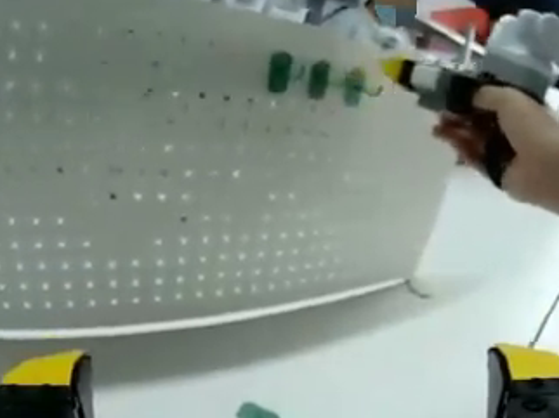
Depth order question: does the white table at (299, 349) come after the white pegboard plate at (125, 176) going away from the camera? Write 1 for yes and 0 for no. 1
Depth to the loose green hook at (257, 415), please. roughly 33.2cm
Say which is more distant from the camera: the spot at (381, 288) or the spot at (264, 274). the spot at (381, 288)
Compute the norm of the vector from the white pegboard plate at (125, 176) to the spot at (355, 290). roughly 40.5cm
